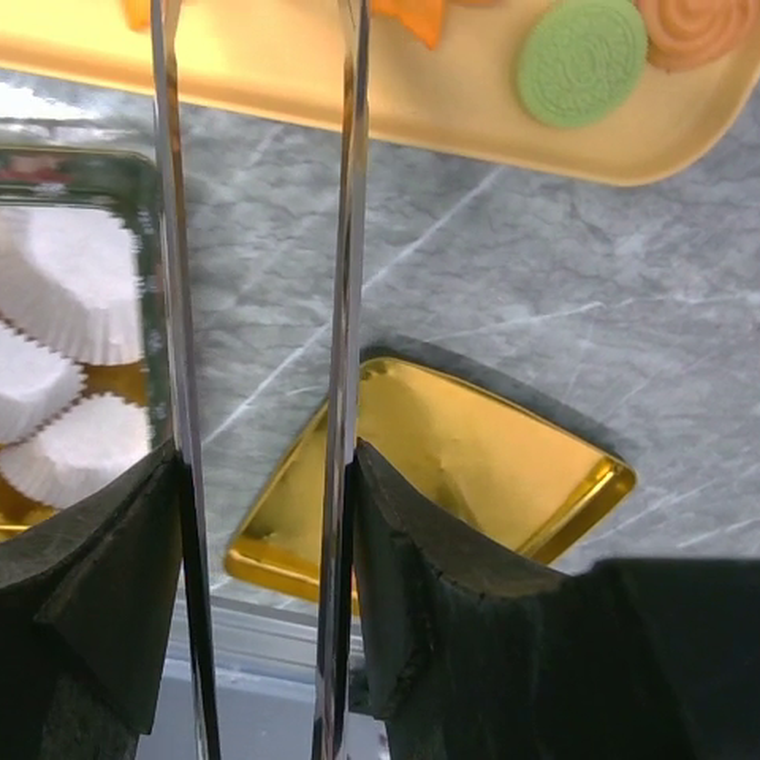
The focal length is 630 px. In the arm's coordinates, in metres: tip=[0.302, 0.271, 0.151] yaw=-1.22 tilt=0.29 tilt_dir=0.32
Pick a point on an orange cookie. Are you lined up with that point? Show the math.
Orange cookie: pixel (694, 32)
Going straight down, the gripper lands at: (277, 239)
Error right in the picture ≈ 0.141 m
Error up in the picture ≈ 0.078 m
Picture right, in the arm's axes = (cos(yaw), sin(yaw)) = (cos(-1.22), sin(-1.22)) = (0.344, -0.939)
Picture up, in the arm's axes = (-sin(yaw), cos(yaw)) = (0.939, 0.344)
Move = error right · picture right + error up · picture up = 0.141 · (0.344, -0.939) + 0.078 · (0.939, 0.344) = (0.122, -0.106) m
New position = tip + move = (0.302, 0.271) + (0.122, -0.106) = (0.424, 0.165) m
Length of the move = √(0.122² + (-0.106)²) = 0.162 m
Lined up (within 0.02 m)? 0.162 ≥ 0.02, so no
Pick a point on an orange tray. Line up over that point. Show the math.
Orange tray: pixel (265, 56)
Going straight down, the gripper lands at: (277, 239)
Error right in the picture ≈ -0.004 m
Error up in the picture ≈ 0.071 m
Picture right, in the arm's axes = (cos(yaw), sin(yaw)) = (cos(-1.22), sin(-1.22)) = (0.344, -0.939)
Picture up, in the arm's axes = (-sin(yaw), cos(yaw)) = (0.939, 0.344)
Move = error right · picture right + error up · picture up = -0.004 · (0.344, -0.939) + 0.071 · (0.939, 0.344) = (0.065, 0.028) m
New position = tip + move = (0.302, 0.271) + (0.065, 0.028) = (0.367, 0.299) m
Length of the move = √(0.065² + 0.028²) = 0.071 m
Lined up before moving (within 0.02 m)? 0.071 ≥ 0.02, so no
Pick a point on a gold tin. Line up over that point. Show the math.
Gold tin: pixel (496, 466)
Going straight down, the gripper lands at: (277, 239)
Error right in the picture ≈ 0.117 m
Error up in the picture ≈ -0.132 m
Picture right, in the arm's axes = (cos(yaw), sin(yaw)) = (cos(-1.22), sin(-1.22)) = (0.344, -0.939)
Picture up, in the arm's axes = (-sin(yaw), cos(yaw)) = (0.939, 0.344)
Move = error right · picture right + error up · picture up = 0.117 · (0.344, -0.939) + (-0.132) · (0.939, 0.344) = (-0.084, -0.155) m
New position = tip + move = (0.302, 0.271) + (-0.084, -0.155) = (0.218, 0.116) m
Length of the move = √((-0.084)² + (-0.155)²) = 0.176 m
Lined up before moving (within 0.02 m)? 0.176 ≥ 0.02, so no
